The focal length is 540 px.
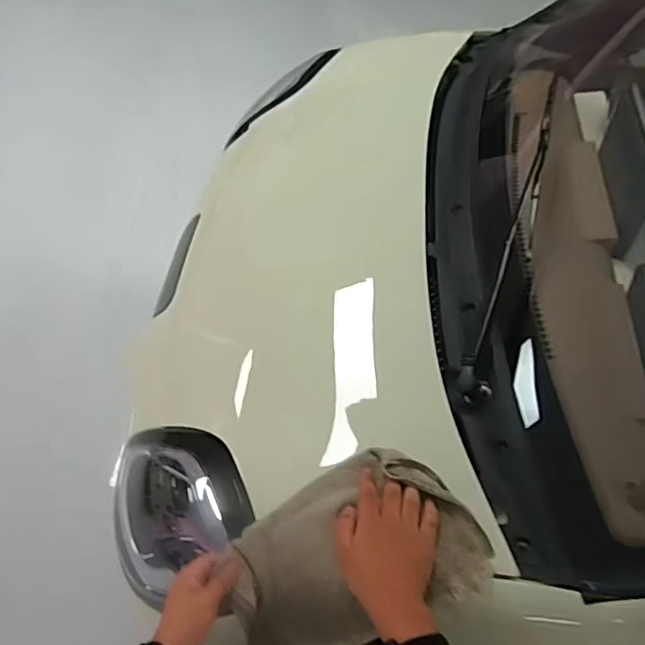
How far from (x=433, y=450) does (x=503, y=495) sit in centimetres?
10.3

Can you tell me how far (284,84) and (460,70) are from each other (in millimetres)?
407

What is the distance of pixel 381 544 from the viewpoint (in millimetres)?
563

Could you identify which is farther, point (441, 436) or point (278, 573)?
point (441, 436)

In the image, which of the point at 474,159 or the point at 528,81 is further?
the point at 528,81

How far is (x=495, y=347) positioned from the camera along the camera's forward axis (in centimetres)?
76.4

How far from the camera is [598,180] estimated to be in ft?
3.406

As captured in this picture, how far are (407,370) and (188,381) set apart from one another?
0.623 metres

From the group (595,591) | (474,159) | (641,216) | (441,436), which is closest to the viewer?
(595,591)

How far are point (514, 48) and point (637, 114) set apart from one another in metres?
0.418

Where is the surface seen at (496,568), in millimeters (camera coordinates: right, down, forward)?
(187, 267, 585)

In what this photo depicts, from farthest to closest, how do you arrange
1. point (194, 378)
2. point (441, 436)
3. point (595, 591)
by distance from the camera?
point (194, 378), point (441, 436), point (595, 591)

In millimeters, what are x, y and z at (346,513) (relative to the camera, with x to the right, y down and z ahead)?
(28, 223, 610)

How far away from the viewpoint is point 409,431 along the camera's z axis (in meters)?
0.690

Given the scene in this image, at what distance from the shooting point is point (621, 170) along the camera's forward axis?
98.4 cm

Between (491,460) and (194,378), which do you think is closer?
(491,460)

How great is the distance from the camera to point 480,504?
622 mm

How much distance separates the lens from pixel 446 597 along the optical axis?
0.573 metres

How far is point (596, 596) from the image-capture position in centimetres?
57.8

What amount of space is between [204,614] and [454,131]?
38.72 inches

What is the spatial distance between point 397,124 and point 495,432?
2.842 ft

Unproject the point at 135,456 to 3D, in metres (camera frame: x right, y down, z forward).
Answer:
(-0.301, 0.217, 0.816)

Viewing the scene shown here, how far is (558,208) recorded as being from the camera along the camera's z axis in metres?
1.006
